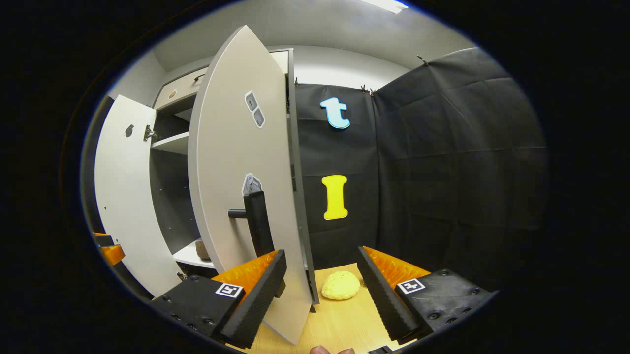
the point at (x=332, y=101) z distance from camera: 105.3 cm.
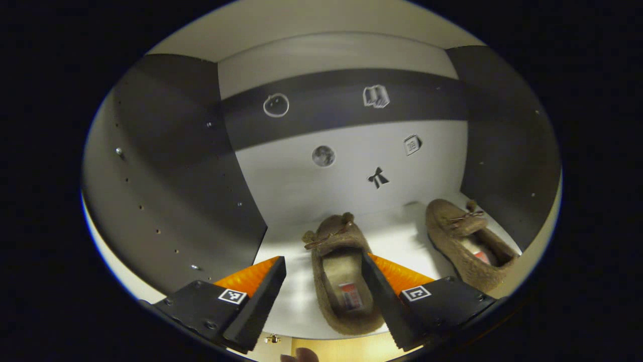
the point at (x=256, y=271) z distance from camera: 10.0 cm.
